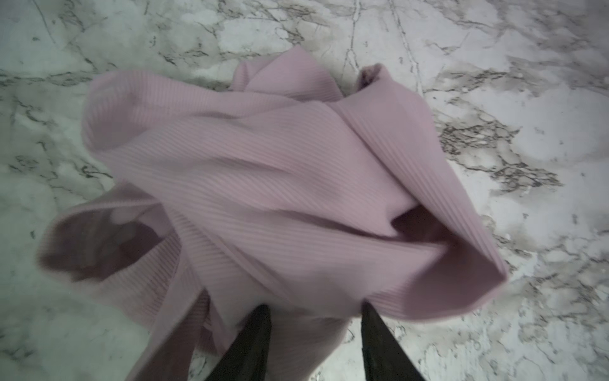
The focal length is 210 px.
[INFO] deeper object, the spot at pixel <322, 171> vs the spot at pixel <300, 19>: the spot at pixel <300, 19>
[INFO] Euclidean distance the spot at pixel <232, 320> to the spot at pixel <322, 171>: 6 cm
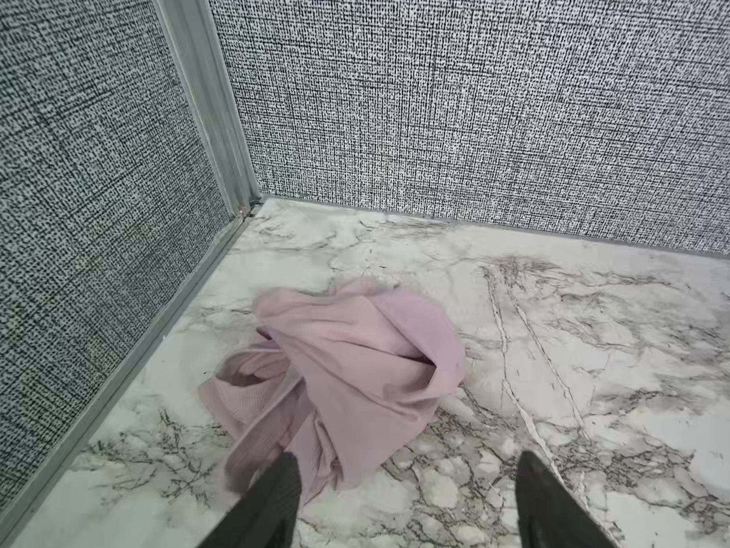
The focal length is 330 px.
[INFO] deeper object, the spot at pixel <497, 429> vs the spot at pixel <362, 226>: the spot at pixel <362, 226>
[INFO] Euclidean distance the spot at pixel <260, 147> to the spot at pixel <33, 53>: 25 cm
